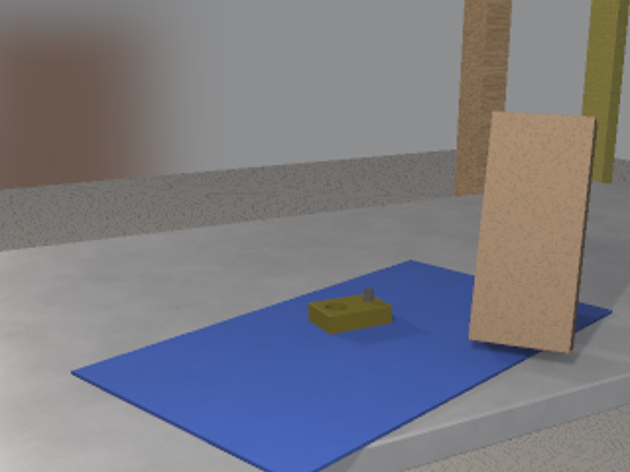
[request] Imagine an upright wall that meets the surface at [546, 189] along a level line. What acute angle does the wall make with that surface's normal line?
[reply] 75 degrees
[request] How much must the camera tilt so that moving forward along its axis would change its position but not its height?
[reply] 15 degrees
